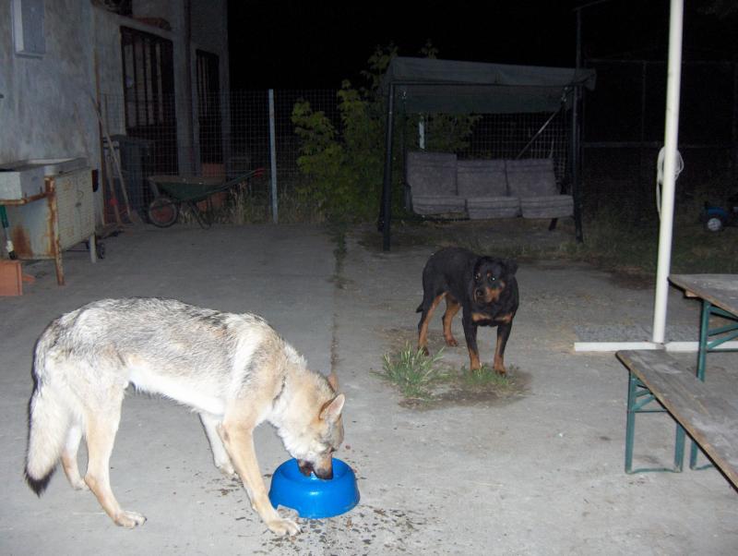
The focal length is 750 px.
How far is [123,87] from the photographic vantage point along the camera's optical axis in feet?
40.1

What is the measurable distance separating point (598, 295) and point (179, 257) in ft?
16.2

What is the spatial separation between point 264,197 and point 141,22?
362cm

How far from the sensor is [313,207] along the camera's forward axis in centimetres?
1228

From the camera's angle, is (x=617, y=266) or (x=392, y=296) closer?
(x=392, y=296)

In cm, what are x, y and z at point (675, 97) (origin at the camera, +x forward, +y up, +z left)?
(546, 131, -222)

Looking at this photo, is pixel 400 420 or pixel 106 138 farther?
pixel 106 138

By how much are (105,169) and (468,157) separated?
599 centimetres

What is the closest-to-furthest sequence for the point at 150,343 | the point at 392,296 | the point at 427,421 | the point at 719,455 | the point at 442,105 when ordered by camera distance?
1. the point at 719,455
2. the point at 150,343
3. the point at 427,421
4. the point at 392,296
5. the point at 442,105

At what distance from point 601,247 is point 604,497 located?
257 inches

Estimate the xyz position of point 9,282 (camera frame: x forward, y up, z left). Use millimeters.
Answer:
(7355, -41, 3510)

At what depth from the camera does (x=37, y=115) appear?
9359mm

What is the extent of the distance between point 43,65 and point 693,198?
10.1 meters

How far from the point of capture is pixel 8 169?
7.73 m

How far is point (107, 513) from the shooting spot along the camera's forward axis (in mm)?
3506

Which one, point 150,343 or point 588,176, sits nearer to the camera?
point 150,343

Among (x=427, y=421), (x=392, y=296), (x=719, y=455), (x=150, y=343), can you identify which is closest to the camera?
(x=719, y=455)

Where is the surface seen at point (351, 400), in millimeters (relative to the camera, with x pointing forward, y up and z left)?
(4988, -810, 113)

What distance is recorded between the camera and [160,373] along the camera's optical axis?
3479 millimetres

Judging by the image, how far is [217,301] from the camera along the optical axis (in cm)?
719

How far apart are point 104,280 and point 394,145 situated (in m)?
5.52

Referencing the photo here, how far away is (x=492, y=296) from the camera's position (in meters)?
5.21

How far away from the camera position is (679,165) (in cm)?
570
